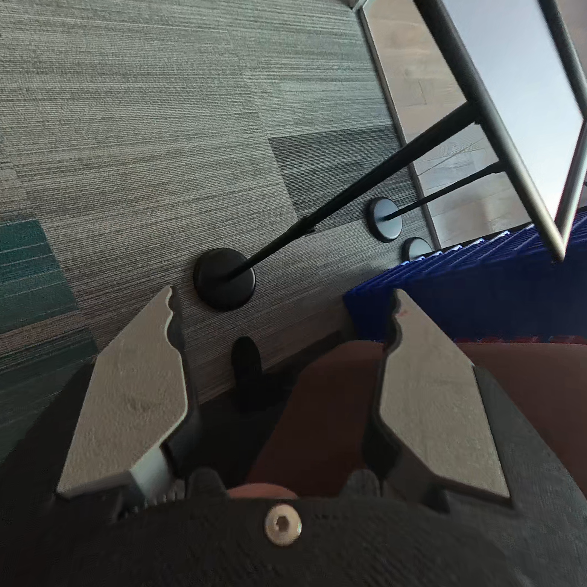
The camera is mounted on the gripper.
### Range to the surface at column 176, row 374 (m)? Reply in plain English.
0.082 m from the camera.

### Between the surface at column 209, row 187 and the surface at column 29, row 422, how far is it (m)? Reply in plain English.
Best guess: 0.977 m.

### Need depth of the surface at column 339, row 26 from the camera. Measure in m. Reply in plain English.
Maybe 1.732 m.

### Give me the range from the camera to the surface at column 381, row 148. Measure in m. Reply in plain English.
The depth is 1.766 m.

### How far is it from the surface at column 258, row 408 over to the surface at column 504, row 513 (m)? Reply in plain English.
Looks like 1.171 m.

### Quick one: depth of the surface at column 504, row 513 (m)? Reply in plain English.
0.053 m from the camera.

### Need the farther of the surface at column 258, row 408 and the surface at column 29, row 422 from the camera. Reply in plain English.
I'd go with the surface at column 258, row 408.

